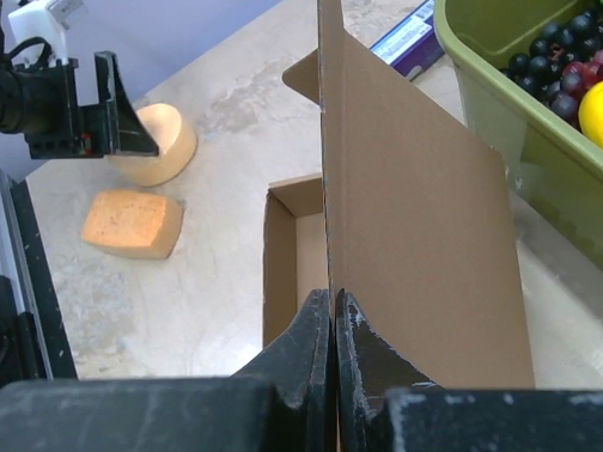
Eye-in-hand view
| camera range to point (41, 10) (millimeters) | 459 |
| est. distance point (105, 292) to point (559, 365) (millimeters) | 468 |
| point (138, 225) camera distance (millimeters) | 533 |
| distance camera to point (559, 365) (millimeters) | 349 |
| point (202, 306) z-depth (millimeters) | 491 |
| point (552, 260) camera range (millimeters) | 389 |
